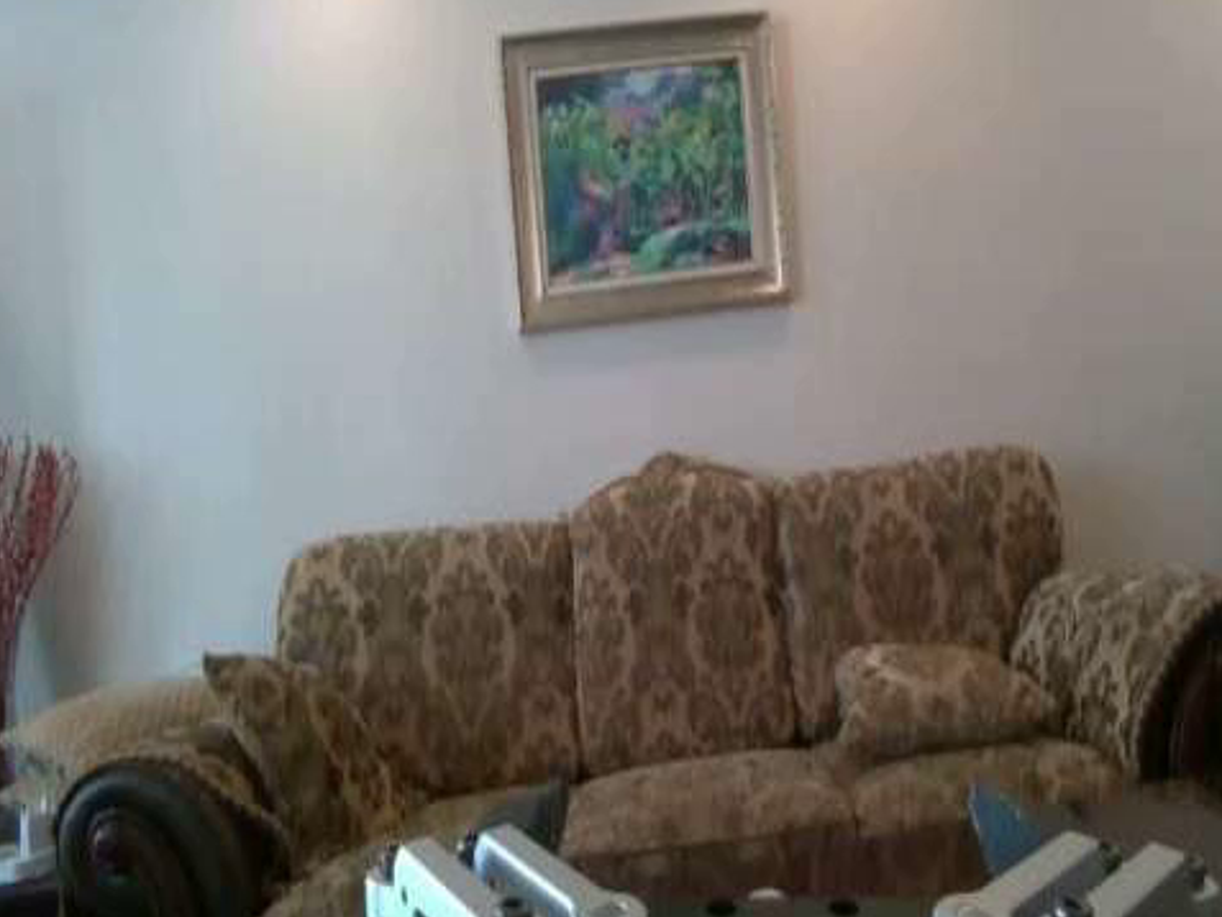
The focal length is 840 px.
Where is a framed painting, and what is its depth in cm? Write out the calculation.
Location: (641, 126)
Edge pixels: (514, 183), (780, 161)
Apparent span = sqrt((780 - 514)**2 + (183 - 161)**2) = 267 px
Actual span ~ 78.5 cm
Depth = focal length * actual span / apparent span = 840 * 78.5 / 267 = 247.0 cm
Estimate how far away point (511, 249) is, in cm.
244.9
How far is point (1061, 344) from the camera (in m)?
2.523
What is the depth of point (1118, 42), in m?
2.549
